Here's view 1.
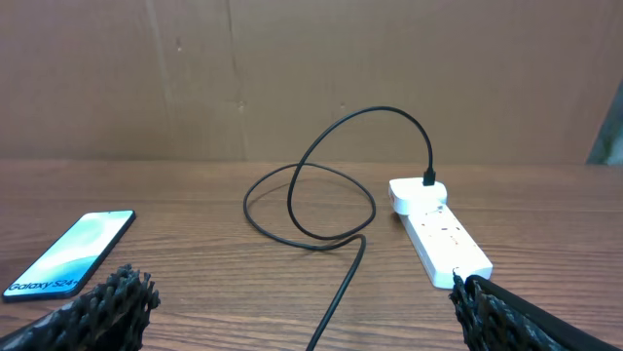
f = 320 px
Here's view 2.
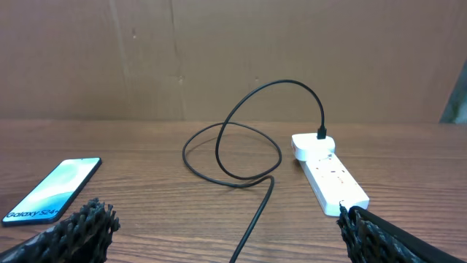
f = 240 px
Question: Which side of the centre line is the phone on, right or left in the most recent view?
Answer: left

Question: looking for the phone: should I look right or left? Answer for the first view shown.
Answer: left

